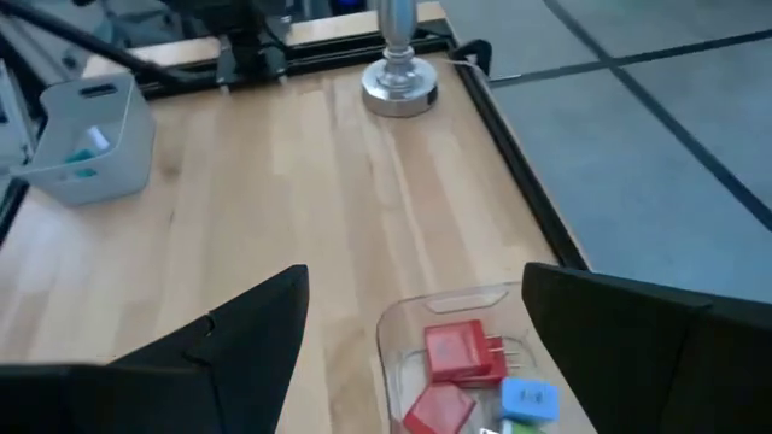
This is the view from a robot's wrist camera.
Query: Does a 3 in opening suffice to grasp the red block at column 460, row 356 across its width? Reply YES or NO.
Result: YES.
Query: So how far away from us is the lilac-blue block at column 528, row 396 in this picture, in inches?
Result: Approx. 13.0 in.
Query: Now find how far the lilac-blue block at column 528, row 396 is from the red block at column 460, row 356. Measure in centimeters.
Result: Approx. 6.4 cm.
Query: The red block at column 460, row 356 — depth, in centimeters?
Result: Approx. 35.6 cm.
